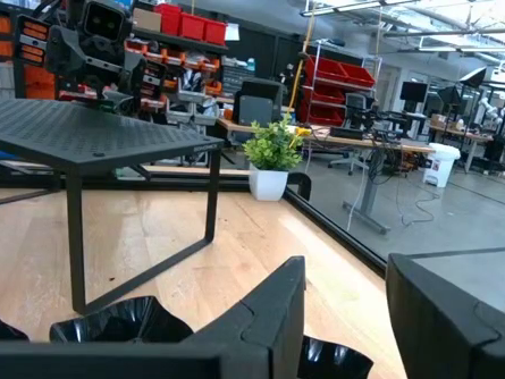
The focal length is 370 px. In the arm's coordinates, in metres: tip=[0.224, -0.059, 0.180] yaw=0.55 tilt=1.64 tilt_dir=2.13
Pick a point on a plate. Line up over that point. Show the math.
Plate: at (114, 323)
Where the gripper would land: below the picture
Offset right in the picture ≈ -0.150 m
Offset up in the picture ≈ 0.159 m
Picture right, in the arm's axes = (cos(yaw), sin(yaw)) = (cos(0.55), sin(0.55)) = (0.853, 0.523)
Picture up, in the arm's axes = (-sin(yaw), cos(yaw)) = (-0.523, 0.853)
Move = offset right · picture right + offset up · picture up = -0.150 · (0.853, 0.523) + 0.159 · (-0.523, 0.853) = (-0.211, 0.057) m
Goal = tip + move = (0.224, -0.059) + (-0.211, 0.057) = (0.013, -0.002) m
Length of the move = √((-0.211)² + 0.057²) = 0.219 m
Lined up before the move (within 0.02 m)? 0.219 ≥ 0.02, so no
